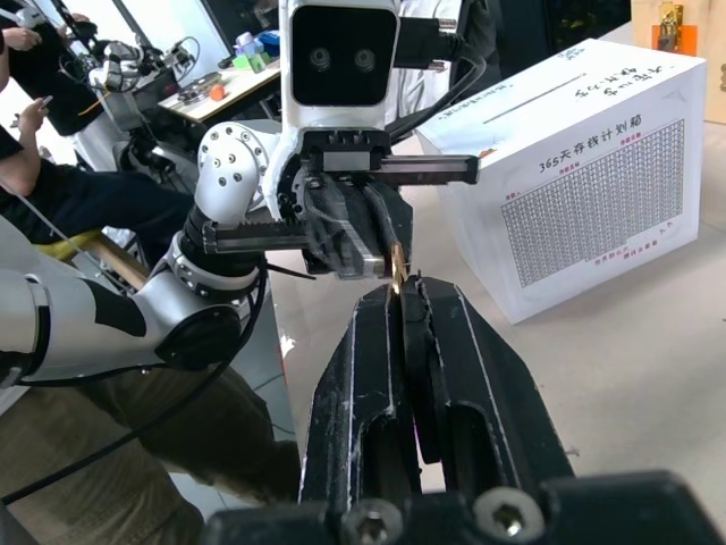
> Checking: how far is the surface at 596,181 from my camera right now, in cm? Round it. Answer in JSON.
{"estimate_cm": 30}
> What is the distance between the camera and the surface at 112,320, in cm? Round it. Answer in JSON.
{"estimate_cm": 32}
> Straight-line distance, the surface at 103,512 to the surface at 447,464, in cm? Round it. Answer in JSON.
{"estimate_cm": 56}
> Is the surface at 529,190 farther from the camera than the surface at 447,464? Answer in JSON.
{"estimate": true}
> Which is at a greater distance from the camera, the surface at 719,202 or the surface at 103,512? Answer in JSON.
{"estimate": "surface at 103,512"}
